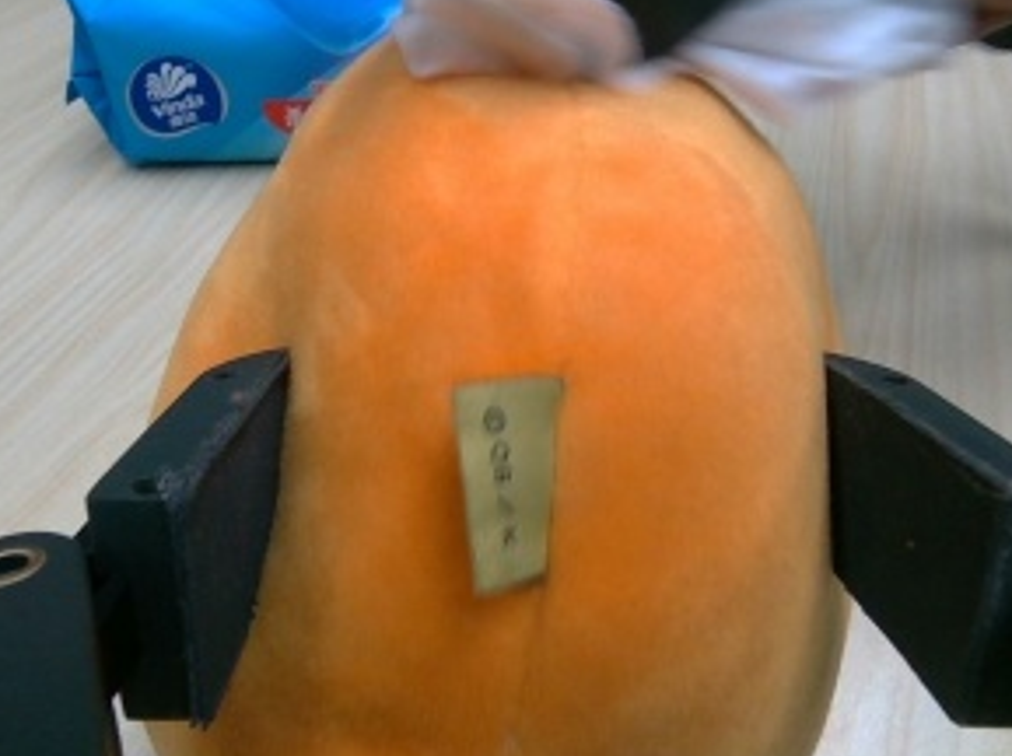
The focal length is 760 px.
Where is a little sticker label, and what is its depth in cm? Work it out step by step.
Location: (513, 484)
Opposite edges: (506, 381), (526, 583)
Size in the image = √((526 − 506)² + (583 − 381)²) = 203 px
Physical size ≈ 1.8 cm
Distance from the camera = focal length × physical size / size in the image = 760 × 1.8 / 203 = 6.7 cm
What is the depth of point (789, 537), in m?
0.075
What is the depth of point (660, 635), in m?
0.067
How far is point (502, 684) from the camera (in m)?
0.068
